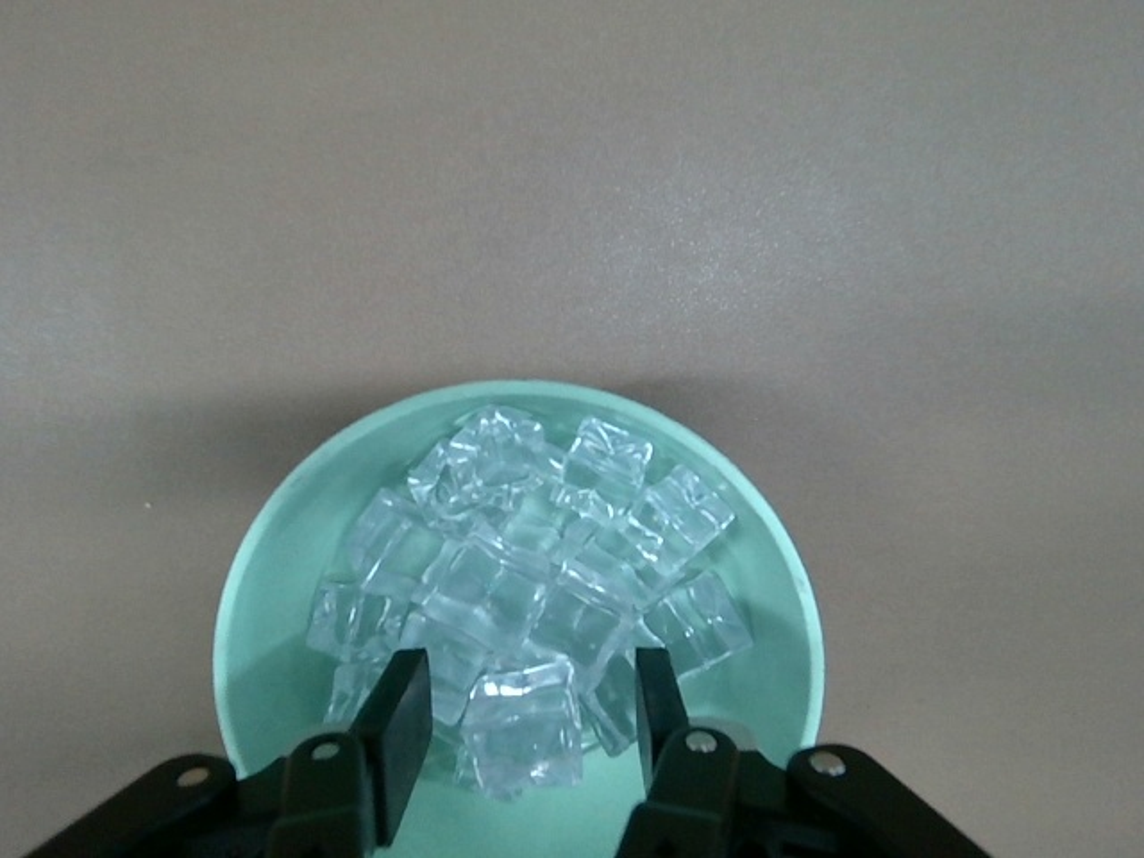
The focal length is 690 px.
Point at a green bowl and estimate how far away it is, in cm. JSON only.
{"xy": [272, 683], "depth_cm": 16.6}
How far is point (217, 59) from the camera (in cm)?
18.5
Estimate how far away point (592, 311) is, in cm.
19.3
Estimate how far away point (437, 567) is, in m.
0.18
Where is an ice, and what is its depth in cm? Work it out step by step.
Pixel: (698, 621)
Edge pixels: (676, 590), (719, 660)
Apparent span = √((719 - 676)² + (660 - 590)²) = 82 px
Real span ≈ 2.1 cm
Distance from the camera = focal length · real span / apparent span = 690 · 2.1 / 82 = 17.7 cm
